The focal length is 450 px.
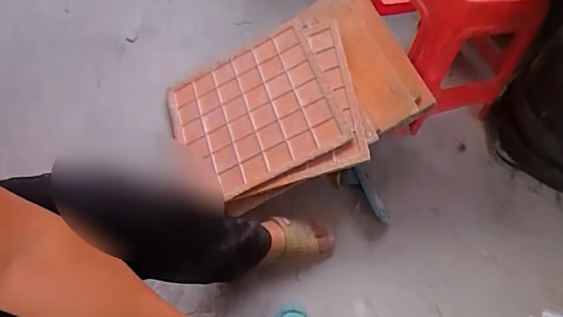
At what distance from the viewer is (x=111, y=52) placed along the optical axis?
1091mm

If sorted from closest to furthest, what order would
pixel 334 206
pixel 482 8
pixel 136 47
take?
1. pixel 482 8
2. pixel 334 206
3. pixel 136 47

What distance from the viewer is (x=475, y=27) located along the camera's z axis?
0.799 meters

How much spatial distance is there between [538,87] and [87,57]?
0.985m

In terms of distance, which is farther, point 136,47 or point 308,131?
point 136,47

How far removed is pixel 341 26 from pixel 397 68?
15.6 centimetres

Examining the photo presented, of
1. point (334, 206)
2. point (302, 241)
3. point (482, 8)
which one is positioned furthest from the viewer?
point (334, 206)

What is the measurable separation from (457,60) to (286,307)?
0.710 meters

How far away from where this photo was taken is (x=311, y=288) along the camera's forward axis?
85.8cm

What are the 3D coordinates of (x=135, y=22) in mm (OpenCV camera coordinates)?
(-373, -347, 1155)

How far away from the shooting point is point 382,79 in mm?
912

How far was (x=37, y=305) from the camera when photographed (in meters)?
0.367

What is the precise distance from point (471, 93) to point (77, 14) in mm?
927

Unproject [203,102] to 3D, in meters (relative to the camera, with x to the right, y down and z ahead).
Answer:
(-0.169, -0.120, 0.976)

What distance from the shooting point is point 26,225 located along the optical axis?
34.8 centimetres

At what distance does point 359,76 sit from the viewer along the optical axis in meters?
0.946

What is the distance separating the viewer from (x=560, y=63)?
83.7cm

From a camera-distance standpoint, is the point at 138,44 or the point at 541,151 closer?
the point at 541,151

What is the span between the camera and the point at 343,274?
88.0 centimetres

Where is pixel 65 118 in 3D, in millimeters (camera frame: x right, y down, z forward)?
(-477, -89, 1001)

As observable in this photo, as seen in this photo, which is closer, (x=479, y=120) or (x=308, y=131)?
(x=308, y=131)

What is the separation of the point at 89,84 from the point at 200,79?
268 mm

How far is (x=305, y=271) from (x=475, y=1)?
574 millimetres
